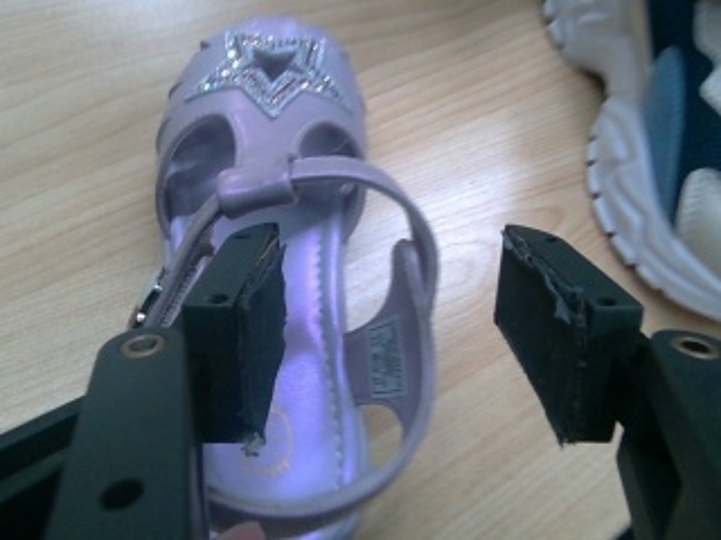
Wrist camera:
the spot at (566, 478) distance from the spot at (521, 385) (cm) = 3.1
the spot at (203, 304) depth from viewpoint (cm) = 7.7
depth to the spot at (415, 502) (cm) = 14.5
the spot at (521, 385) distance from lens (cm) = 16.7
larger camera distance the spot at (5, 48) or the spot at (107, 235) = spot at (5, 48)
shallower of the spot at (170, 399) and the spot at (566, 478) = spot at (170, 399)
